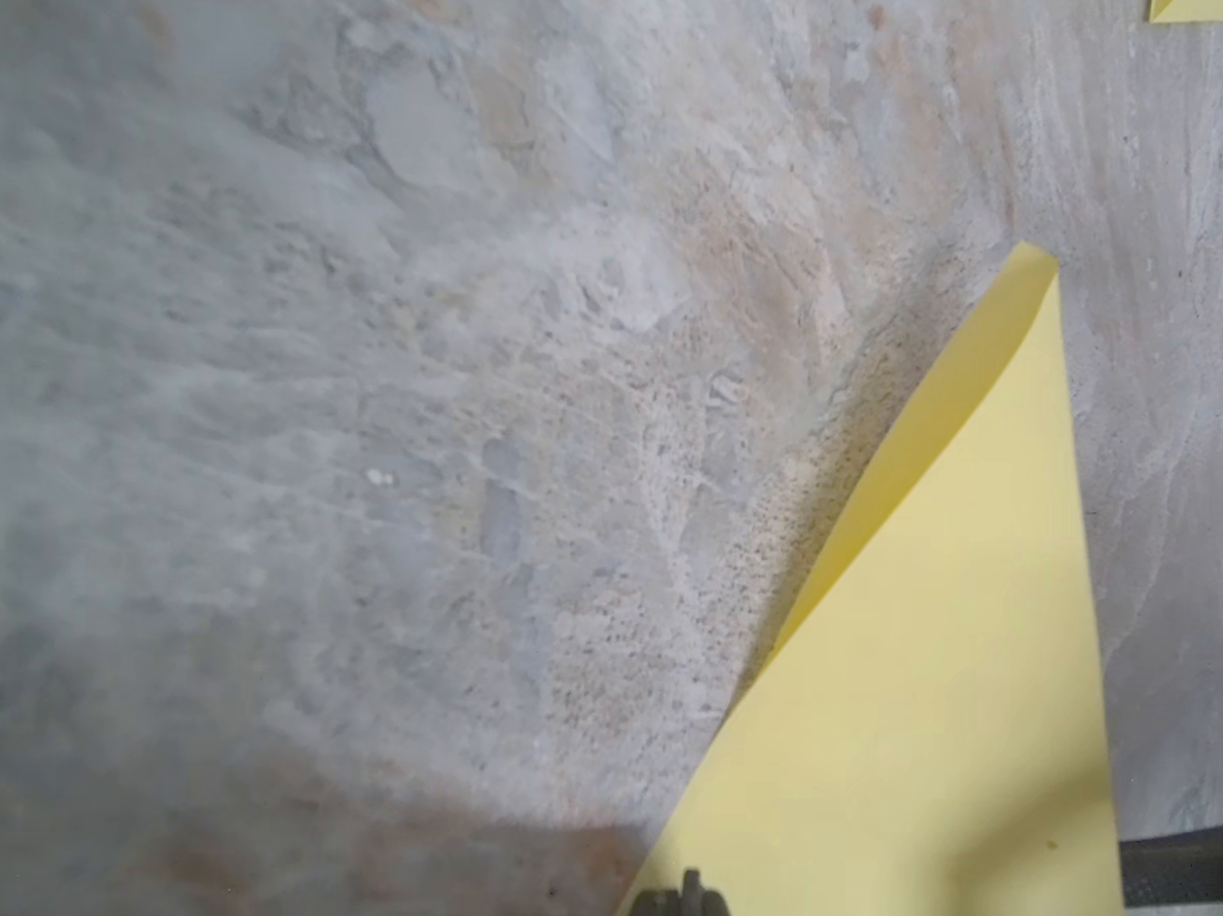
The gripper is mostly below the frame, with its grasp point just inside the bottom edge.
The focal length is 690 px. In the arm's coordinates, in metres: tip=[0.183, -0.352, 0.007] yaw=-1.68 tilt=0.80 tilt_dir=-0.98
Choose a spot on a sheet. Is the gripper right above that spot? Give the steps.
Sheet: at (935, 626)
Spot straight below the gripper: (683, 906)
Error right in the image ≈ 0.046 m
Error up in the image ≈ 0.033 m
Image right, in the arm's axes = (cos(yaw), sin(yaw)) = (cos(-1.68), sin(-1.68)) = (-0.109, -0.994)
Image up, in the arm's axes = (-sin(yaw), cos(yaw)) = (0.994, -0.109)
Move = error right * image right + error up * image up = 0.046 * (-0.109, -0.994) + 0.033 * (0.994, -0.109) = (0.028, -0.049) m
New position = tip + move = (0.183, -0.352) + (0.028, -0.049) = (0.211, -0.401) m
Length of the move = sqrt(0.028^2 + (-0.049)^2) = 0.056 m
Lined up (within 0.02 m)? 0.056 >= 0.02, so no
